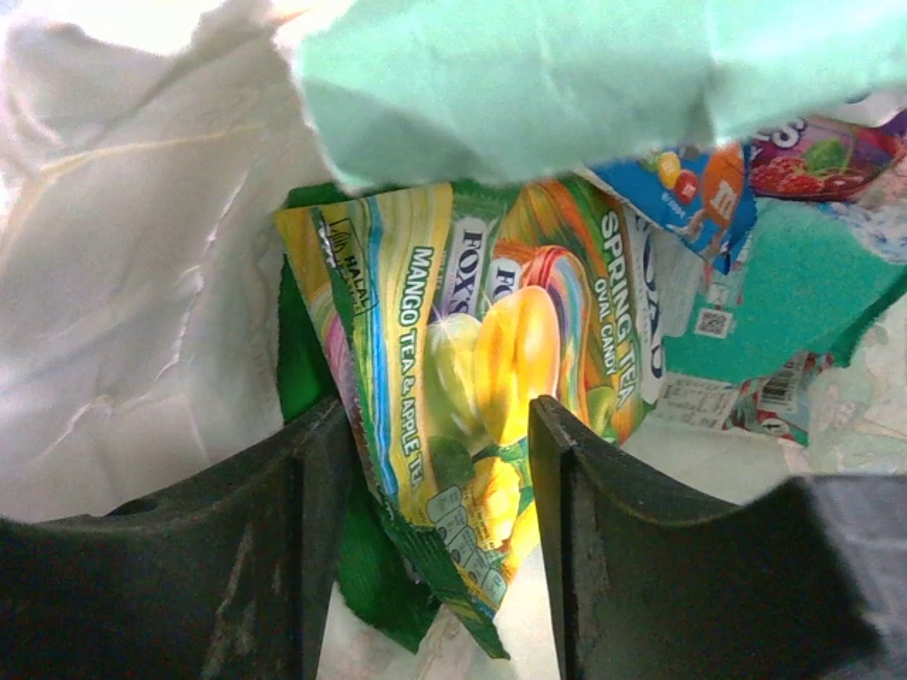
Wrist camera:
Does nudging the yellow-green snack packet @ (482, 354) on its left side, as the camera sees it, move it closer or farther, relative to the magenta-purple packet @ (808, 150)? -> closer
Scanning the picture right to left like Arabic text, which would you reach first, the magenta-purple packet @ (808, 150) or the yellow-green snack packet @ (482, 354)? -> the magenta-purple packet
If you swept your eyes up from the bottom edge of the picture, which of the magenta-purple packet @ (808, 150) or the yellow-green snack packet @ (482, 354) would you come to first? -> the yellow-green snack packet
